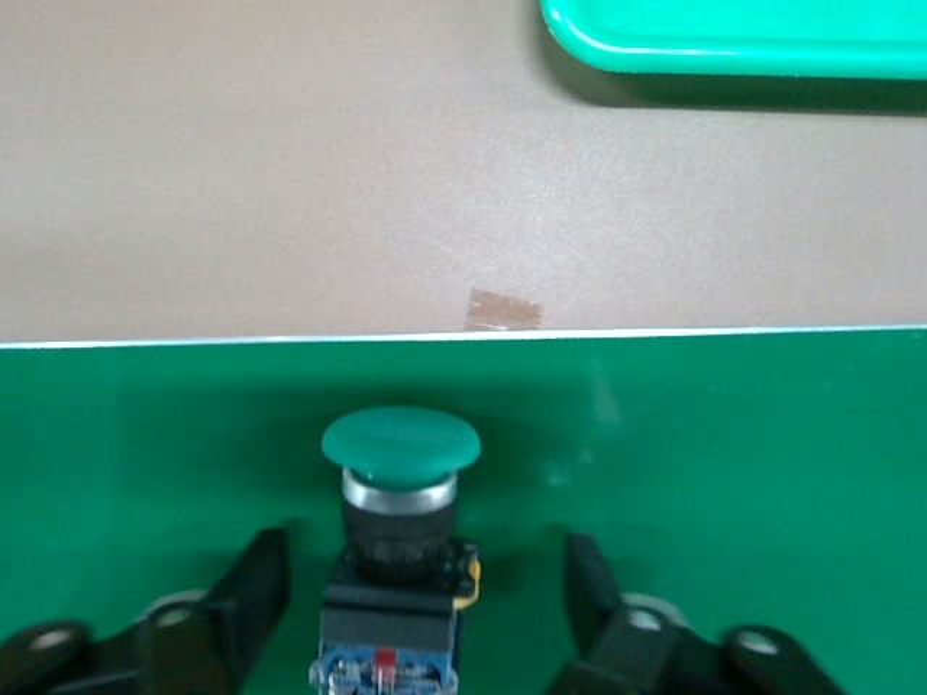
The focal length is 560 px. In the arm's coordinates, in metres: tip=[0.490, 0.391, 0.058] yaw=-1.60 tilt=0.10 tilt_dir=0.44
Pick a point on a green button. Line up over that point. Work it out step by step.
Green button: at (400, 448)
Where the gripper would land: (430, 553)
Offset right in the picture ≈ -0.004 m
Offset up in the picture ≈ 0.037 m
Picture right, in the arm's axes = (cos(yaw), sin(yaw)) = (cos(-1.60), sin(-1.60)) = (-0.029, -1.000)
Picture up, in the arm's axes = (-sin(yaw), cos(yaw)) = (1.000, -0.029)
Move = offset right * picture right + offset up * picture up = -0.004 * (-0.029, -1.000) + 0.037 * (1.000, -0.029) = (0.037, 0.003) m
New position = tip + move = (0.490, 0.391) + (0.037, 0.003) = (0.527, 0.394) m
Length of the move = sqrt(0.037^2 + 0.003^2) = 0.037 m
Already lined up (within 0.02 m)? 0.037 >= 0.02, so no
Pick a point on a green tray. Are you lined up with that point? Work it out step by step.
Green tray: at (684, 36)
Where the gripper would land: (430, 553)
Offset right in the picture ≈ 0.090 m
Offset up in the picture ≈ 0.171 m
Picture right, in the arm's axes = (cos(yaw), sin(yaw)) = (cos(-1.60), sin(-1.60)) = (-0.029, -1.000)
Picture up, in the arm's axes = (-sin(yaw), cos(yaw)) = (1.000, -0.029)
Move = offset right * picture right + offset up * picture up = 0.090 * (-0.029, -1.000) + 0.171 * (1.000, -0.029) = (0.168, -0.095) m
New position = tip + move = (0.490, 0.391) + (0.168, -0.095) = (0.658, 0.296) m
Length of the move = sqrt(0.168^2 + (-0.095)^2) = 0.193 m
Lined up (within 0.02 m)? 0.193 >= 0.02, so no
